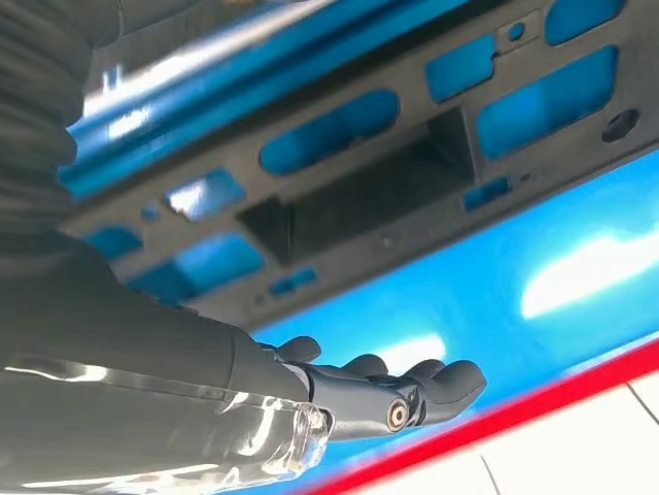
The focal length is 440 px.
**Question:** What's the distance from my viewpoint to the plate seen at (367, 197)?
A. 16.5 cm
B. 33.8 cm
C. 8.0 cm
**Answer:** B

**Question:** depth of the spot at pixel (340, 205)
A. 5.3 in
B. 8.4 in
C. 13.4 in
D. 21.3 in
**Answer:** C

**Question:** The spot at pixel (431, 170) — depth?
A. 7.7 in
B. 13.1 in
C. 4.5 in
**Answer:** B

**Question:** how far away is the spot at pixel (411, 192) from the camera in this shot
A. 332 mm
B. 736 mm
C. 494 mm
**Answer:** A

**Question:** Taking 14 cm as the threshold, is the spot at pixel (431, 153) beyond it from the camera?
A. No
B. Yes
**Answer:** B

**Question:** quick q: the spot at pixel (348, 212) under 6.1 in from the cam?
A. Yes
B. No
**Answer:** B

